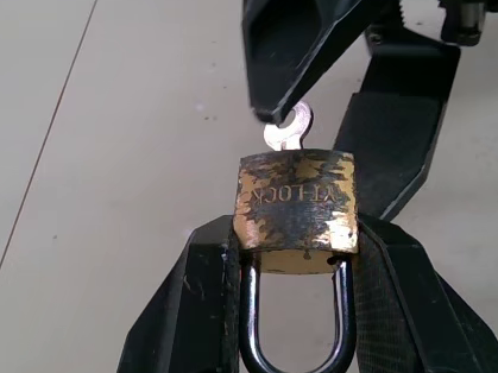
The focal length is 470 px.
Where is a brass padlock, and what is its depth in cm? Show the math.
Location: (296, 226)
Opposite edges: (242, 251), (357, 245)
Apparent size = sqrt((357 - 242)^2 + (251 - 245)^2) = 115 px
Physical size ≈ 2.2 cm
Depth = focal length * physical size / apparent size = 470 * 2.2 / 115 = 9.0 cm
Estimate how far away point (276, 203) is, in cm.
9.3
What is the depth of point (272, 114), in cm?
10.0
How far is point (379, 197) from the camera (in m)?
0.11
